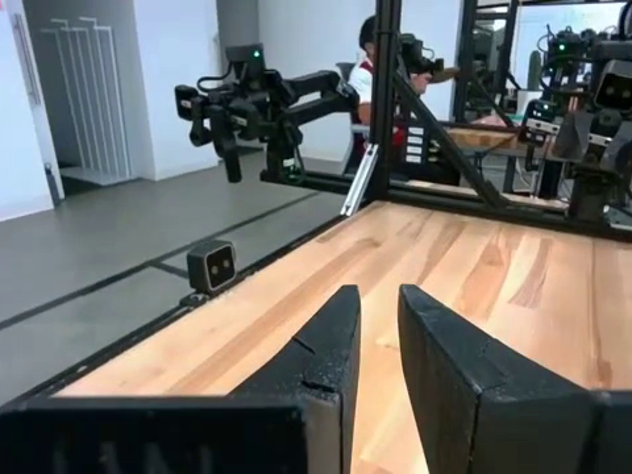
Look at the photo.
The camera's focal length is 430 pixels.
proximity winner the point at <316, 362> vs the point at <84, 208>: point at <316, 362>
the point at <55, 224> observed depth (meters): 3.17
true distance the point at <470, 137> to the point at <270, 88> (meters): 1.14
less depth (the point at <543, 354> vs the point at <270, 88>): point at <543, 354>
